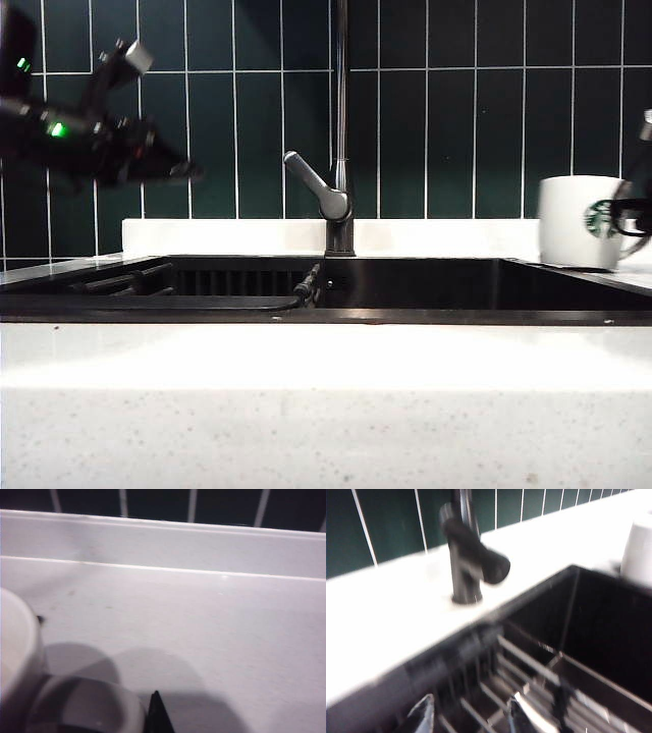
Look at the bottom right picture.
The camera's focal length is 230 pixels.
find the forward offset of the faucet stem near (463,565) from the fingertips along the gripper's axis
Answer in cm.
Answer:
22.7 cm
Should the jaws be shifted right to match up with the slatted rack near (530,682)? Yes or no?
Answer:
yes
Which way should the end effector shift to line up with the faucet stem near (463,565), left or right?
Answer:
left
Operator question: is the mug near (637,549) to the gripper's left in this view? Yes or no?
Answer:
no
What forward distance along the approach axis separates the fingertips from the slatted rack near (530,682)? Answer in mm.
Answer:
136 mm
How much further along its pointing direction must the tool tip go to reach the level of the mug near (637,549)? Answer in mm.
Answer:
336 mm
